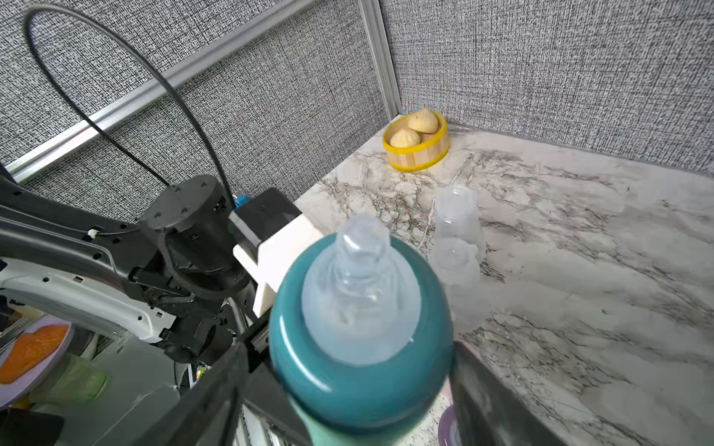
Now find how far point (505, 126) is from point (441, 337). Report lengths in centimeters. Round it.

69cm

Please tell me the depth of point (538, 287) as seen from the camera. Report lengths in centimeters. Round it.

37cm

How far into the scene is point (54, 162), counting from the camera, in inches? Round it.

19in

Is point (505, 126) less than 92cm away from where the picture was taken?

yes

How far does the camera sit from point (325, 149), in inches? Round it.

33in

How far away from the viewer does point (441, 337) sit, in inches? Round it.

3in

